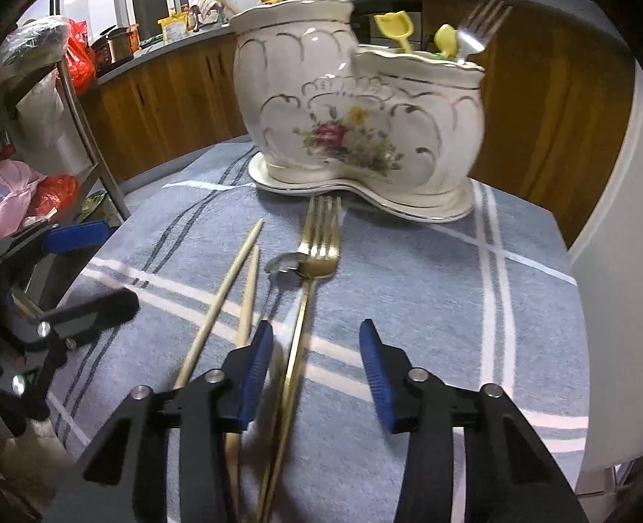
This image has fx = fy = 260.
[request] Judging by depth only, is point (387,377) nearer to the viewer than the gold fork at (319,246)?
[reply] Yes.
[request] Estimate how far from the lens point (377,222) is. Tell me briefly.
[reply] Around 18.7cm.
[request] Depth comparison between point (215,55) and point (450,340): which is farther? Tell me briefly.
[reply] Point (215,55).
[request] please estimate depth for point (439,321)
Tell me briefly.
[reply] Depth: 13.2cm.
